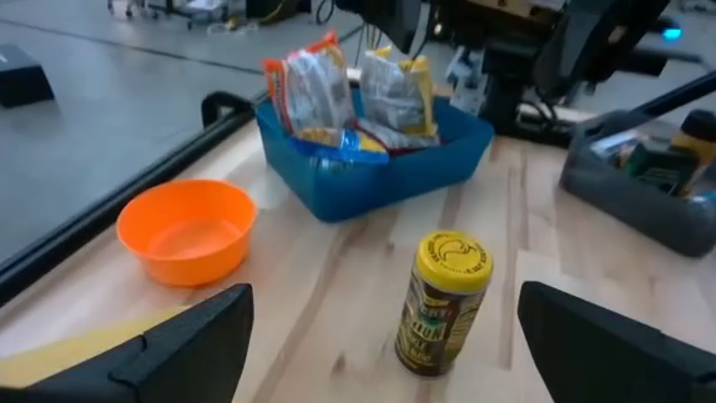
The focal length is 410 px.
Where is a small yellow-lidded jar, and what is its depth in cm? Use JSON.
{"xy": [453, 267], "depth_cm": 24.6}
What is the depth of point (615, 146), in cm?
50.8
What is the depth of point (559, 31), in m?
0.22
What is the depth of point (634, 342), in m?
0.07
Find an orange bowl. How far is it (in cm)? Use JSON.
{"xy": [185, 223], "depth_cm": 41.3}
